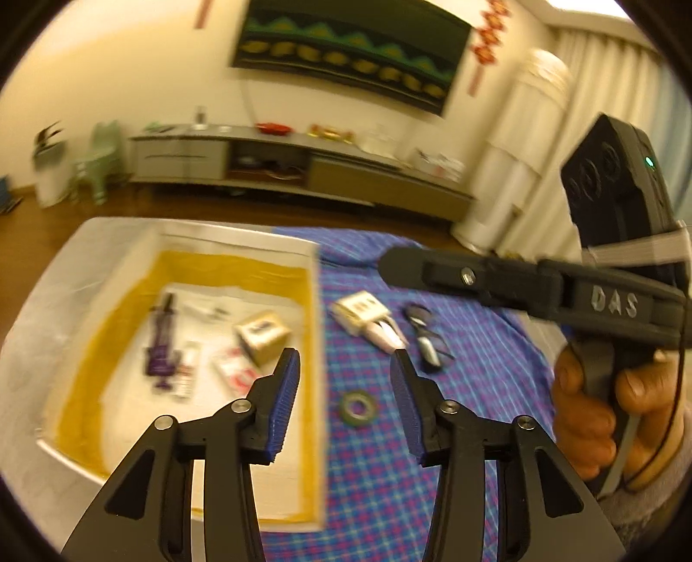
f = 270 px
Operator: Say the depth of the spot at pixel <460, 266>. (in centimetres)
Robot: It's 14 cm away.
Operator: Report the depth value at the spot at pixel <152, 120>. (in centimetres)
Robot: Looks like 113 cm.
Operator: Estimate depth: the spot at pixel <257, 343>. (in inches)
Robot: The depth is 11 in.
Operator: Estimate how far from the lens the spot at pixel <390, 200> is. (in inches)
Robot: Approximately 62 in.
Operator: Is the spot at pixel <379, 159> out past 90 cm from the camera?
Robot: Yep
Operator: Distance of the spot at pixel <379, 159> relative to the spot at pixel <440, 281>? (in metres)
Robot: Approximately 1.51 m.
